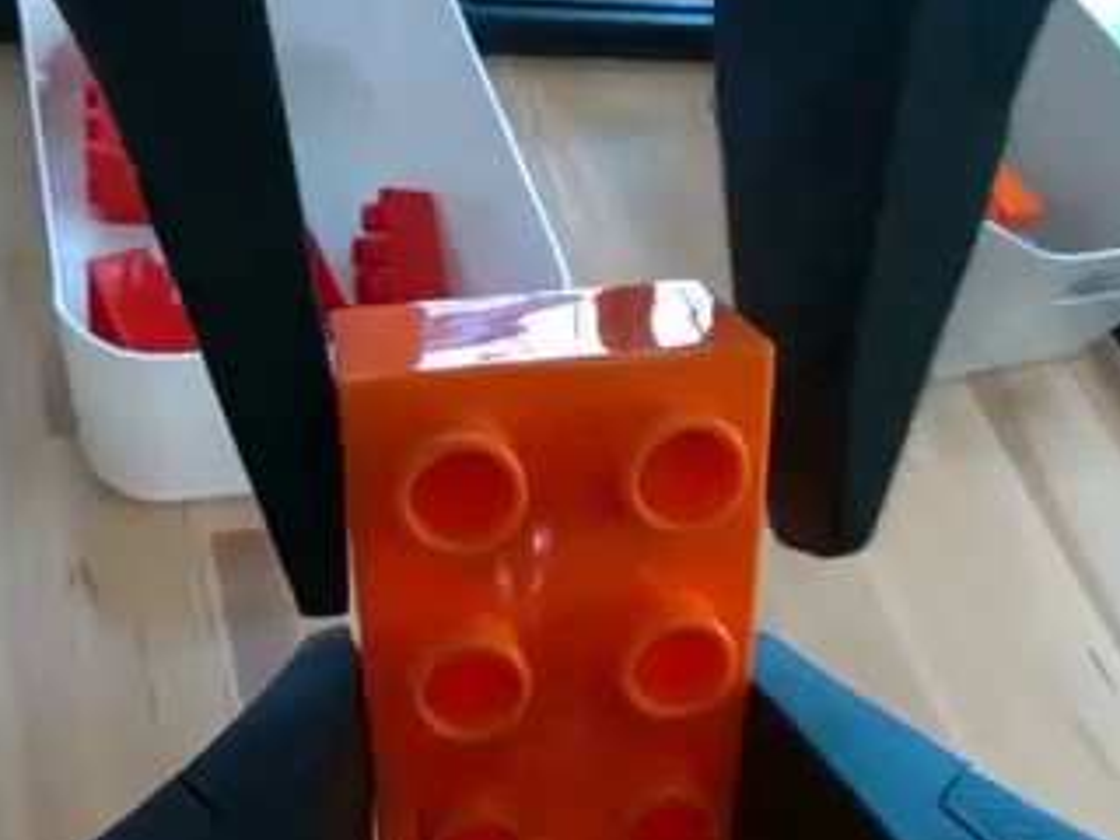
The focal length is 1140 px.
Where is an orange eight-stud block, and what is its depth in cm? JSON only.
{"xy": [558, 414], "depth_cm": 8.1}
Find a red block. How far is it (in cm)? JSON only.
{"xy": [400, 236], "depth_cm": 38.2}
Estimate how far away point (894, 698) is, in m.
0.37
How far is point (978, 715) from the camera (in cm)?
37.7
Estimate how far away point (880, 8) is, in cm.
8.2
